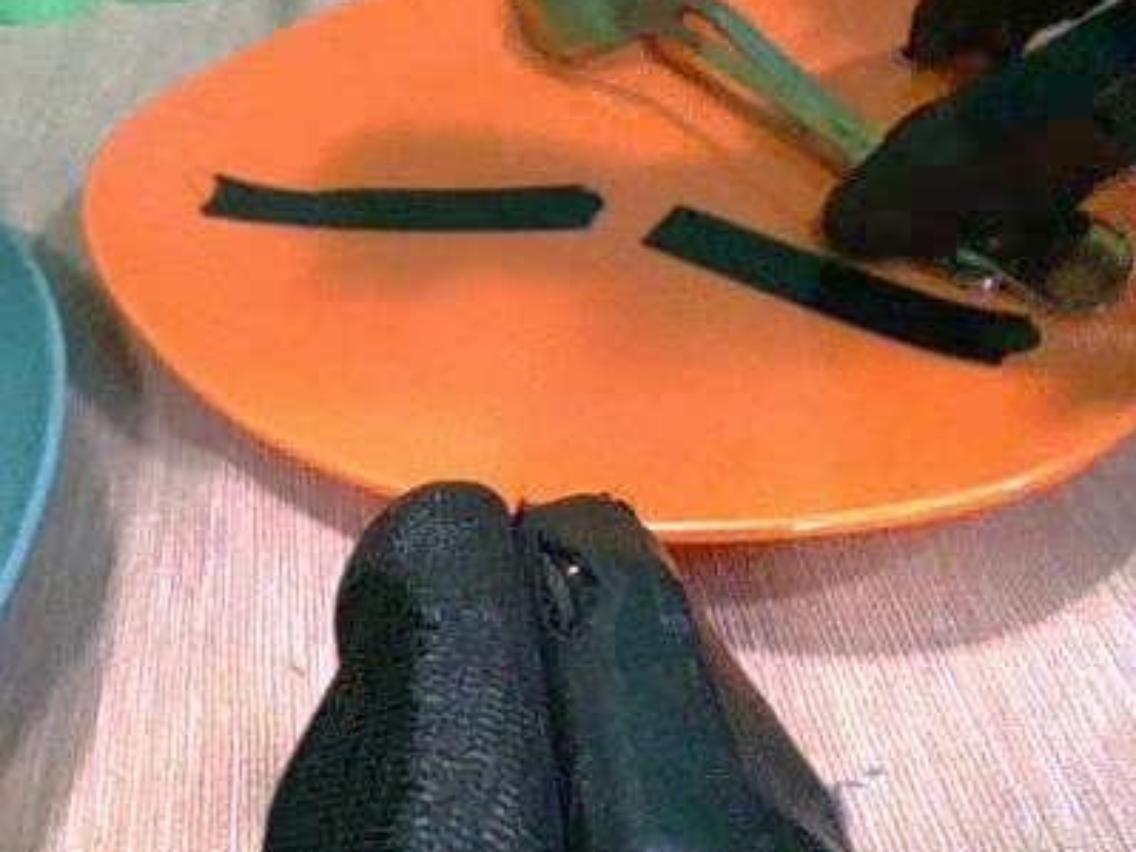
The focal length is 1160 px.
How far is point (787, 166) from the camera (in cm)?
26.0
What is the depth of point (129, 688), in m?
0.191
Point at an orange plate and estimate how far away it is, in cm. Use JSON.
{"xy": [539, 366], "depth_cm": 22.3}
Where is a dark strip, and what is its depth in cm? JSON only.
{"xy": [824, 283], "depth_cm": 23.1}
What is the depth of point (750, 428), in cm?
20.2
